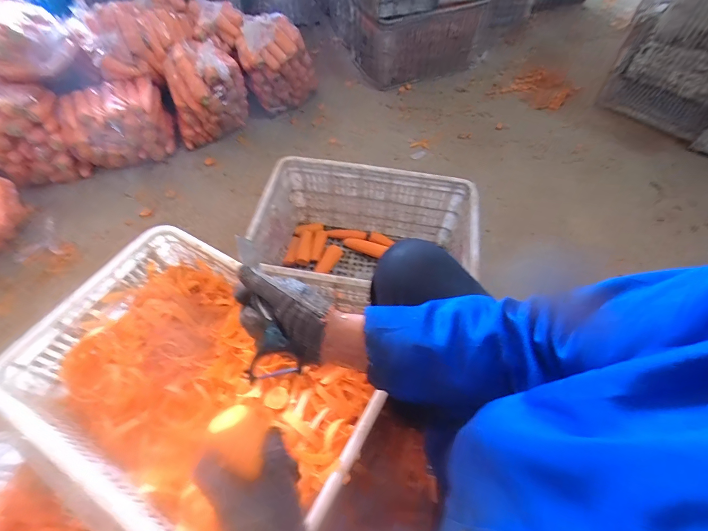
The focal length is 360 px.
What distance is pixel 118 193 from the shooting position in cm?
137.3

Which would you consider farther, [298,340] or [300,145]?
[300,145]

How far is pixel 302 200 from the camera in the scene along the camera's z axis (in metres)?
1.098

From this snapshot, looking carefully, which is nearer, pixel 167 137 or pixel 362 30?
pixel 167 137

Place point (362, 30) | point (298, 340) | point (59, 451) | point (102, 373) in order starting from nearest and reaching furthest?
point (298, 340) → point (59, 451) → point (102, 373) → point (362, 30)

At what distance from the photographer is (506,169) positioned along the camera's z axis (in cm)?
134.9

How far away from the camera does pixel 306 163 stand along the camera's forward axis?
963 millimetres

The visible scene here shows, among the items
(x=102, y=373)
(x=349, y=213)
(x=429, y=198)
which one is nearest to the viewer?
(x=102, y=373)

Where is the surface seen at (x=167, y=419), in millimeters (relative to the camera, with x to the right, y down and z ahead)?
(-339, 280, 649)

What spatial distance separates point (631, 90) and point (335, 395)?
1816 mm

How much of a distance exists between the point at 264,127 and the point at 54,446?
1299 millimetres

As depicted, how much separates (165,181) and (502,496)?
1.540 meters

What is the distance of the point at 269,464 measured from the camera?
35.1 centimetres

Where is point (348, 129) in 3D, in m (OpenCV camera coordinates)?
(-0.023, -0.561, 1.469)

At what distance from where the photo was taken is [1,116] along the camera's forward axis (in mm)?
1178

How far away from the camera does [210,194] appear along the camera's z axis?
137.7 centimetres

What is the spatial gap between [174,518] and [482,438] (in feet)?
1.744

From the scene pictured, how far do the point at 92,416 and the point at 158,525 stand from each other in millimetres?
271

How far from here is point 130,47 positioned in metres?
1.289

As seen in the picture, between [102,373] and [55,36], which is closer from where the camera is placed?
[102,373]

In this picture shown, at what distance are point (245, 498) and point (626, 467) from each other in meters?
0.303

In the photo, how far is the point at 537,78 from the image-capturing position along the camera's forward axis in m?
1.713

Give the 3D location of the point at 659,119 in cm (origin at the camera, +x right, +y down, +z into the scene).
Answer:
(139.5, -66.8, 162.8)
